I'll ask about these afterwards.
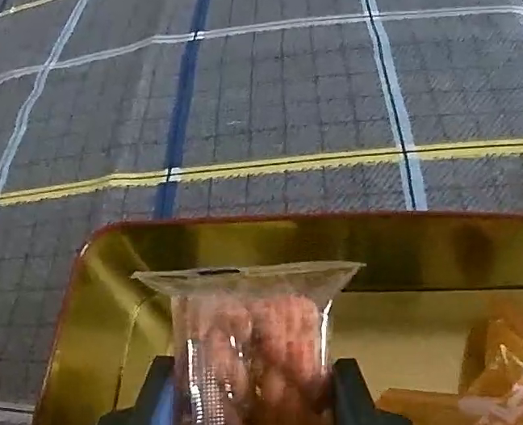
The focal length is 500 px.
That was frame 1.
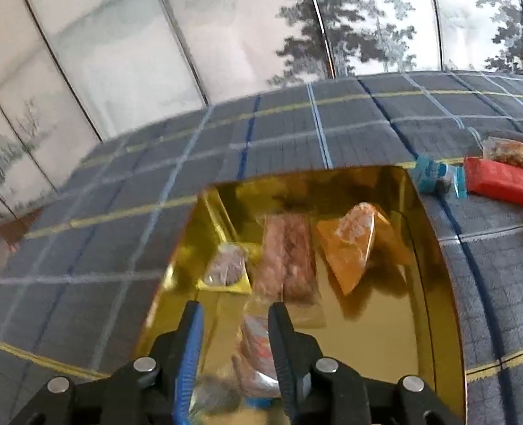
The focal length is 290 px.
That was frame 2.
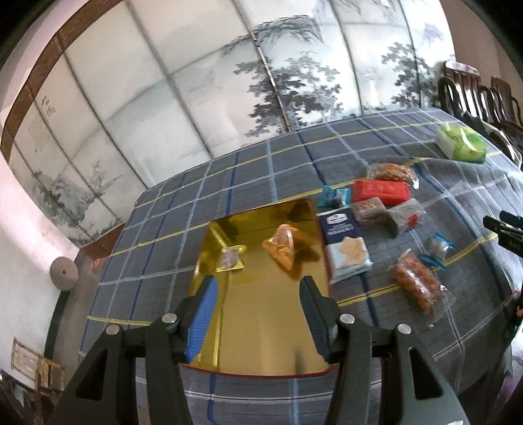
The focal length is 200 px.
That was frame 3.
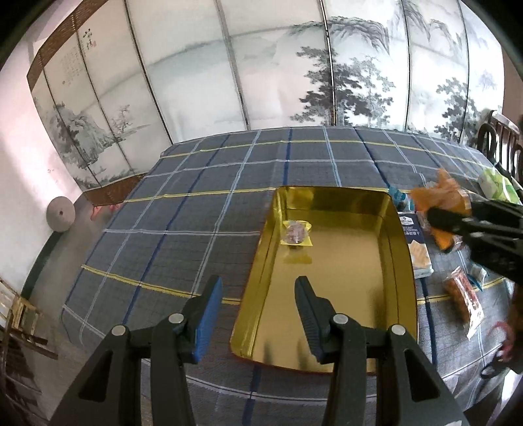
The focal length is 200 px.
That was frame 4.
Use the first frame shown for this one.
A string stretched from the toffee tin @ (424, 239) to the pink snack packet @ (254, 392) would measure 7 cm.
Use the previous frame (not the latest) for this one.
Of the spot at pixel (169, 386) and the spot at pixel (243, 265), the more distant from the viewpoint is the spot at pixel (243, 265).
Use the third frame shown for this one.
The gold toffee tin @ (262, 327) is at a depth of 23 cm.
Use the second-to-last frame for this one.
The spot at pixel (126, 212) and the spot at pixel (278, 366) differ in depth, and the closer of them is the spot at pixel (278, 366).
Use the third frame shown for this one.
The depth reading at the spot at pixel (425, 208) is 24 cm.
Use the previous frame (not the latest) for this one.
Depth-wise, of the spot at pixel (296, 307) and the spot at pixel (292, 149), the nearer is the spot at pixel (296, 307).
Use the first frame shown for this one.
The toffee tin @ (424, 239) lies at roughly 14 cm from the camera.
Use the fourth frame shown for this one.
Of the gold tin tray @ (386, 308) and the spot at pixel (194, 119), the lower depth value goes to the gold tin tray @ (386, 308).
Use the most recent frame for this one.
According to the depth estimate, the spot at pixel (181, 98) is 91 cm from the camera.
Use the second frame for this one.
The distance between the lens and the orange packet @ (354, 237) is 19 cm.
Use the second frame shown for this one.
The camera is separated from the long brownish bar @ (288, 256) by 21 cm.
